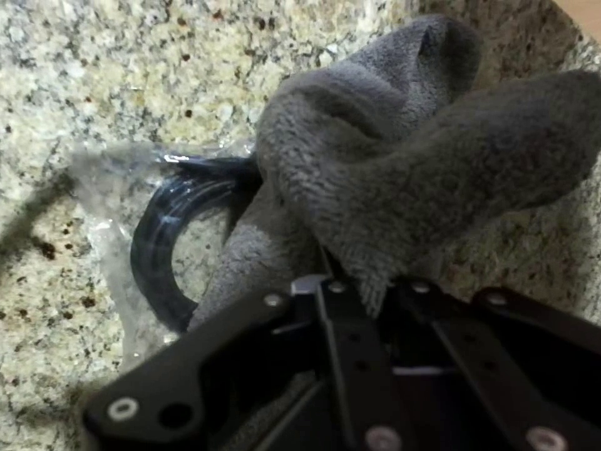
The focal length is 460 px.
distance camera the point at column 514, row 178

0.137 m.

distance camera the point at column 219, row 99

0.290 m.

distance camera the point at column 89, row 359

0.296 m.

distance camera the point at column 496, row 123

0.138 m.

distance camera the point at column 126, row 171

0.277 m.

distance camera the point at column 320, row 327

0.102 m.

